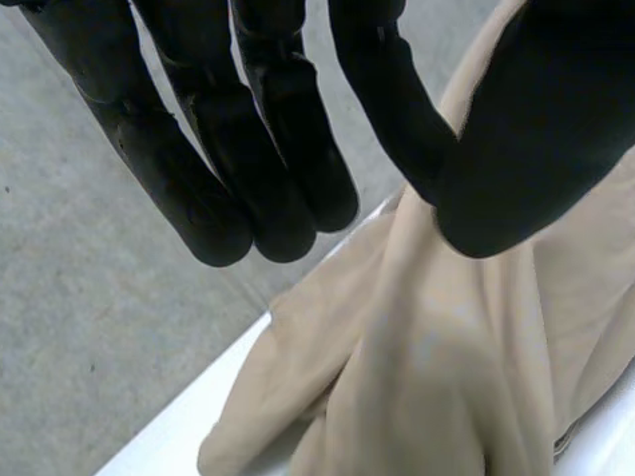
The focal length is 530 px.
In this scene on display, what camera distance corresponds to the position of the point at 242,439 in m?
0.404

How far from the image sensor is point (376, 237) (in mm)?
611

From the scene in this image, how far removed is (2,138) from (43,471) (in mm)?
389

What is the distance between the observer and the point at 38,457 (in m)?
0.617

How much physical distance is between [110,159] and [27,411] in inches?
12.25

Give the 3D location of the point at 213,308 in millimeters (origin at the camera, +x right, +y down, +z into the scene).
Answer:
(-139, 95, 707)

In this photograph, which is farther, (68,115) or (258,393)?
(68,115)

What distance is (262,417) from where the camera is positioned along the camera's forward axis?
405 mm

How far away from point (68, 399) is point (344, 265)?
1.204 ft

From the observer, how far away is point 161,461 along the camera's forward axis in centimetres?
55.0

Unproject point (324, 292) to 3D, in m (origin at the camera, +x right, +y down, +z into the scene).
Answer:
(0.008, 0.062, 0.593)

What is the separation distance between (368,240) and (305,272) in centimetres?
17.0

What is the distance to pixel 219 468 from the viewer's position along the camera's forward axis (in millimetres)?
405

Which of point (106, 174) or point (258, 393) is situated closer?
point (258, 393)

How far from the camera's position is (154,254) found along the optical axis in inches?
26.64

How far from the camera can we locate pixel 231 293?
2.359 ft

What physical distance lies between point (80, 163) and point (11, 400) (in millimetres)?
286

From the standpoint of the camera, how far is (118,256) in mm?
659

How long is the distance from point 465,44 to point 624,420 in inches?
30.78

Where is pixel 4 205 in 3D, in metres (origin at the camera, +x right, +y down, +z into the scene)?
(-0.352, -0.036, 0.609)

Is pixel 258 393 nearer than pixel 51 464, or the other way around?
pixel 258 393
